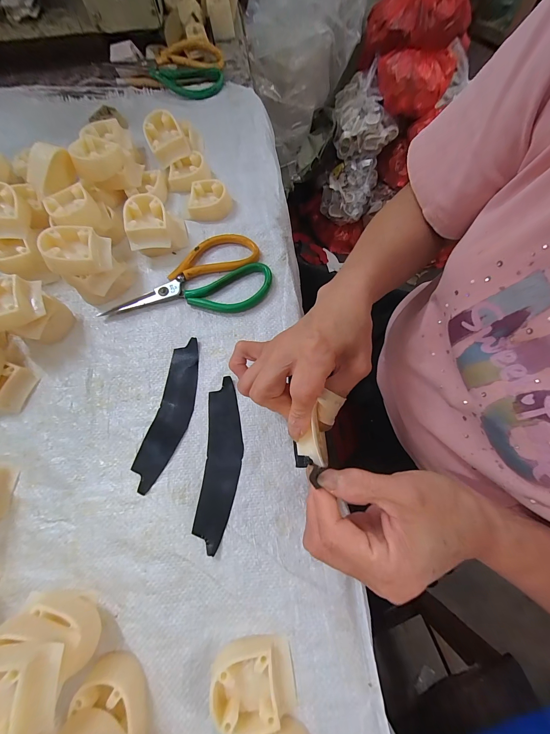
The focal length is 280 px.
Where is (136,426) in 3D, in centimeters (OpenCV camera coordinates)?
(-14.0, 6.0, 28.6)

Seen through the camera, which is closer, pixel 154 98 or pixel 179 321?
pixel 179 321

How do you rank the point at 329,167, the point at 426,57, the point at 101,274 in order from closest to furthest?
the point at 101,274 < the point at 426,57 < the point at 329,167

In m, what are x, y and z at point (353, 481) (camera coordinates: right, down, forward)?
(0.047, 0.069, 0.171)

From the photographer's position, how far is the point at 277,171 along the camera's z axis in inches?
15.48

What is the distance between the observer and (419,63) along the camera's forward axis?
2.783 ft

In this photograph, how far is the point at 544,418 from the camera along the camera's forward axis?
176 mm

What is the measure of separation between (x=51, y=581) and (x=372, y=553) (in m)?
0.276

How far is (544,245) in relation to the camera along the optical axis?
0.570ft

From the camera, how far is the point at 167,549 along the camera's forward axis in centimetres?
24.8

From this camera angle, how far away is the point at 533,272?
181 millimetres

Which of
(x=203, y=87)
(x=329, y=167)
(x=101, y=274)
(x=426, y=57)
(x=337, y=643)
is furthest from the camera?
(x=329, y=167)

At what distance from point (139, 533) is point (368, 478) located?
0.210 m

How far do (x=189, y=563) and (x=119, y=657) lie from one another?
0.081 meters

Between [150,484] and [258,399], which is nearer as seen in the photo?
[258,399]

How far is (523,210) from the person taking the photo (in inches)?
7.24

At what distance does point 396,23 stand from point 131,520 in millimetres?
1390

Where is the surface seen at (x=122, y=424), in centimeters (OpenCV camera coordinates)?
(-15.4, 5.8, 28.7)

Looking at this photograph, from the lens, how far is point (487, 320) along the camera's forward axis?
0.670ft

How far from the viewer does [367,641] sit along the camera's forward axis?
23.3cm

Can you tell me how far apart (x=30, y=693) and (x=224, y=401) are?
0.225 metres

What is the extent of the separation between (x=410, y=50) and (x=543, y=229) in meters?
1.098

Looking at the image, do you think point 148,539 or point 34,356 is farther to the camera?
point 34,356
